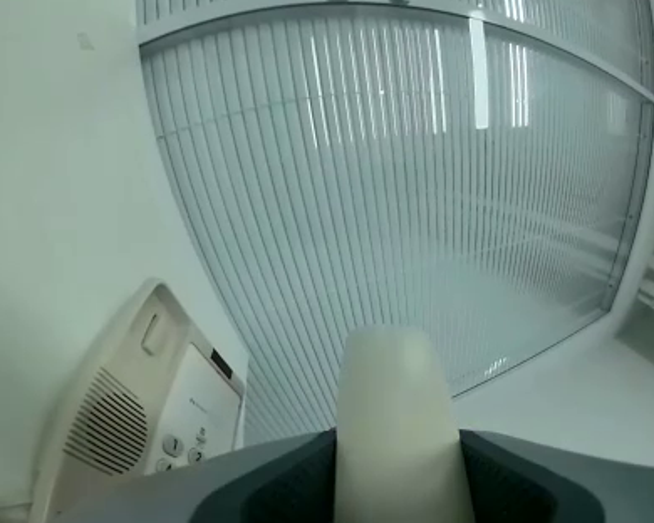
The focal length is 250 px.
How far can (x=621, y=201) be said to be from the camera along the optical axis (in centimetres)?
61.1

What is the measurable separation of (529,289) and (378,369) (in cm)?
87.9

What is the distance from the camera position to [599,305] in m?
0.80

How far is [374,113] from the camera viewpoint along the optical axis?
478 mm

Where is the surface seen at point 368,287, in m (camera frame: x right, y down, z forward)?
(0.096, 0.061, 0.601)

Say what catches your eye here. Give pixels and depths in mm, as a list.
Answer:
- cream handset (393, 401): 87 mm

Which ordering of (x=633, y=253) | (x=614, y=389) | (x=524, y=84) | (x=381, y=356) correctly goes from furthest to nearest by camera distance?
(x=633, y=253), (x=614, y=389), (x=524, y=84), (x=381, y=356)

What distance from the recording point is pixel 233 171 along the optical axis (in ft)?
1.60

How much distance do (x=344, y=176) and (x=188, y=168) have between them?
0.30 meters

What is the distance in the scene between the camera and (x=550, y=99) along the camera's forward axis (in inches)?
18.75

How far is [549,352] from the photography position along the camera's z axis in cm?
79.5

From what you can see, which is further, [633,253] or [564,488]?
[633,253]

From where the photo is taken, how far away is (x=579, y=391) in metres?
0.67

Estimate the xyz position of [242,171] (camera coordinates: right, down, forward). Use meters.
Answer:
(-0.162, -0.169, 0.492)

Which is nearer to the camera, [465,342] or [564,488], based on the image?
[564,488]

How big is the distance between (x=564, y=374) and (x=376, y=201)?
1216mm

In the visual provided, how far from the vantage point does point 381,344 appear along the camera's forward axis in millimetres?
109

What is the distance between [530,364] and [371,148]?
1094 millimetres
